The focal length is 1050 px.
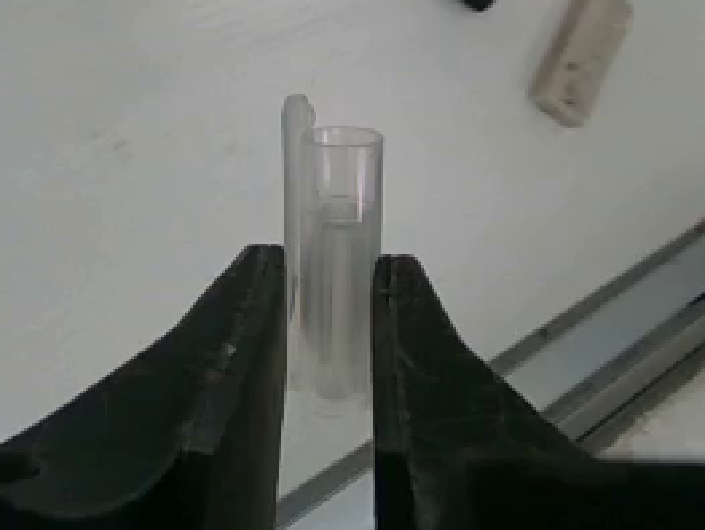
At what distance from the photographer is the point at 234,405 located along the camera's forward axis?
0.303 ft

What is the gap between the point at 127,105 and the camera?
1.017 ft

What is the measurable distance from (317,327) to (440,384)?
0.05 meters

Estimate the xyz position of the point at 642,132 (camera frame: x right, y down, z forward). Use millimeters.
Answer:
(113, -52, 404)

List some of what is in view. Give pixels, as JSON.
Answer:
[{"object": "clear cap", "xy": [339, 204]}]

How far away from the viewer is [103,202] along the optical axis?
30.8 cm

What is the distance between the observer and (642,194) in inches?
15.93

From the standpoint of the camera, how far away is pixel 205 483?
0.254 ft

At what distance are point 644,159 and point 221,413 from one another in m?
0.34

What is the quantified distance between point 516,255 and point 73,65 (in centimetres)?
16.8

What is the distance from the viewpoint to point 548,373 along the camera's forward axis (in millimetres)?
385

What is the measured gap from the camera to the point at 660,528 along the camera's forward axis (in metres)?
0.03

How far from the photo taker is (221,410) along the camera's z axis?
0.09 metres

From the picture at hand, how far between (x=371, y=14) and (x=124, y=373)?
0.877 feet

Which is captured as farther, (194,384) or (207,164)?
(207,164)

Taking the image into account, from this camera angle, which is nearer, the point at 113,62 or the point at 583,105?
the point at 113,62

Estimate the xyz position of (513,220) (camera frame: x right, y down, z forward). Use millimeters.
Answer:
(58, -16, 377)

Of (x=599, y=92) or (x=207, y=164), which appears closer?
(x=207, y=164)
